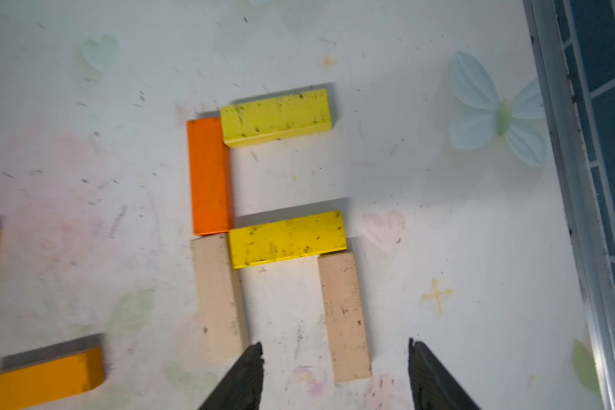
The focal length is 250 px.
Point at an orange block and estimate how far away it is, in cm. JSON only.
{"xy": [210, 178], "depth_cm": 20.2}
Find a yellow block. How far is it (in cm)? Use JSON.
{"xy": [307, 235], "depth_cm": 19.8}
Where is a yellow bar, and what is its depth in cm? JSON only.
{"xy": [41, 383], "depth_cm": 19.3}
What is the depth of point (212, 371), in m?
0.204
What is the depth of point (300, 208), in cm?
21.3
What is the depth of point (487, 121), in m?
0.220
